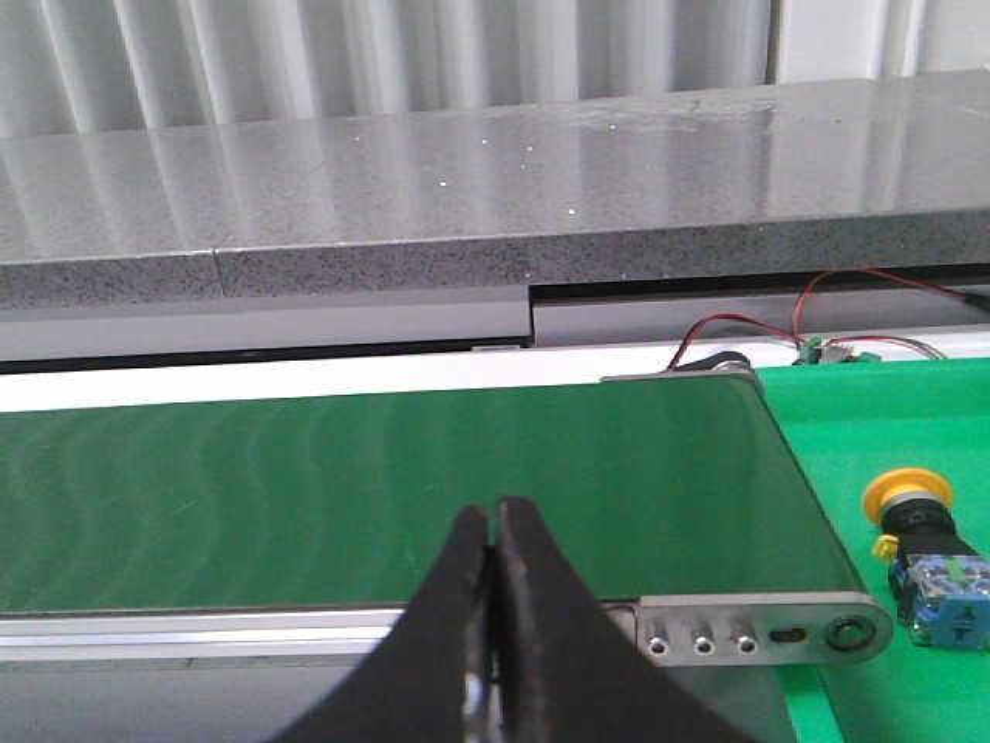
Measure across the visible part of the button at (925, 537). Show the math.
Physical span: about 8.2 cm
Edges: (901, 468), (964, 649)
Span in pixels = sqrt((964 - 901)^2 + (649 - 468)^2) = 192 px
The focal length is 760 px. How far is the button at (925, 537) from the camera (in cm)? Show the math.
Distance = focal length * physical span / span in pixels = 760 * 8.2 / 192 = 32.5 cm
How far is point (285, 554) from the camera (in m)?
0.290
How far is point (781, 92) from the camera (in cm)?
92.5
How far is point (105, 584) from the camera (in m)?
0.283
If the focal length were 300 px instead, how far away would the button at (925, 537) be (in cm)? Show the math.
Distance = focal length * physical span / span in pixels = 300 * 8.2 / 192 = 12.8 cm
